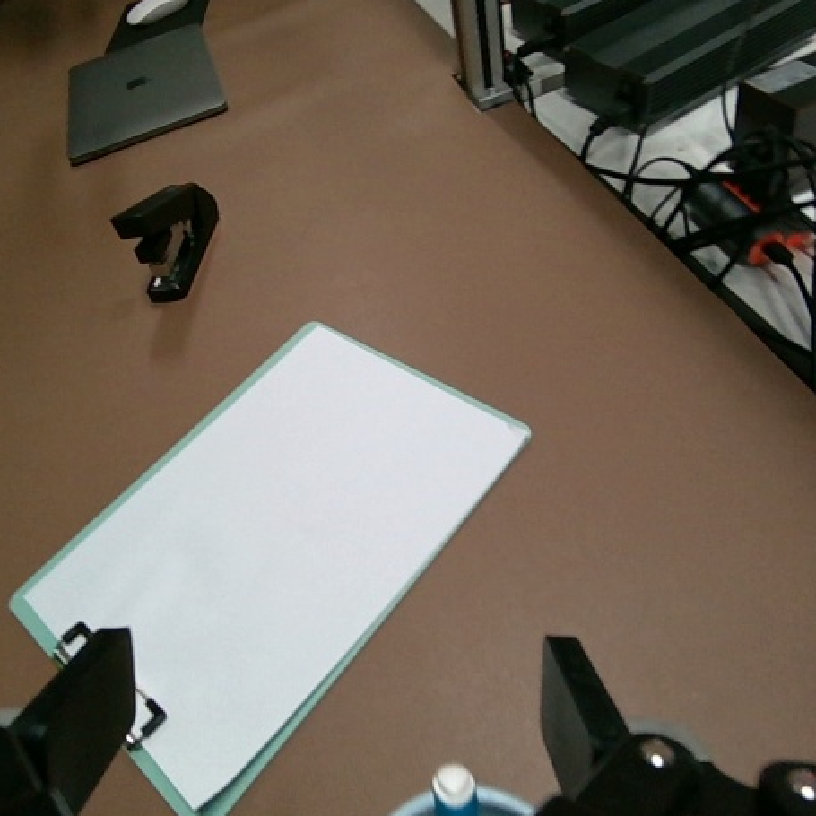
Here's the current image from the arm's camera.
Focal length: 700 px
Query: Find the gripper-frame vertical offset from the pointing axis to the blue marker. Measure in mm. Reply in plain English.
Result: Approximately 87 millimetres down.
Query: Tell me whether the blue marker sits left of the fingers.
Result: No
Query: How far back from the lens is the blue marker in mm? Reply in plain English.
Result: The depth is 240 millimetres.
